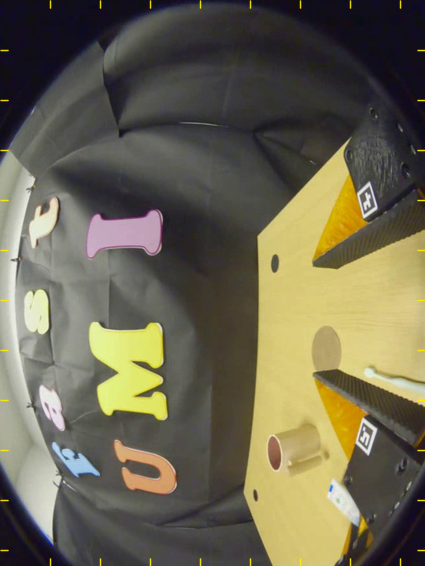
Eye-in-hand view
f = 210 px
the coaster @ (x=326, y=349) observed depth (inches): 11
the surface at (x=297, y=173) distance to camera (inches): 27
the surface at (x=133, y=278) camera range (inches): 24
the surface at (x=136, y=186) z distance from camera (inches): 24
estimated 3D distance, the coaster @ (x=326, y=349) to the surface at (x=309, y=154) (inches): 31
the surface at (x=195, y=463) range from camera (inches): 23
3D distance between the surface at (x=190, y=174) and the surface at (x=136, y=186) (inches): 8
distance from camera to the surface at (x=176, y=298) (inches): 25
